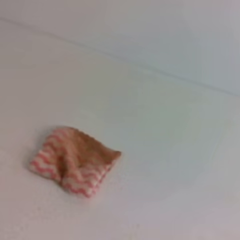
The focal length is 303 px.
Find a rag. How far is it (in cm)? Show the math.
Position in the image: (74, 160)
Edge pixels: (43, 142), (104, 177)
Span in pixels = sqrt((104 - 43)^2 + (177 - 142)^2) = 70 px
Physical span: about 10.3 cm
Distance = focal length * physical span / span in pixels = 303 * 10.3 / 70 = 44.6 cm
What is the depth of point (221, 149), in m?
0.564
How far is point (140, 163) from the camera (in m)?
0.497
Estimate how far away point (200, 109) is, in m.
0.623
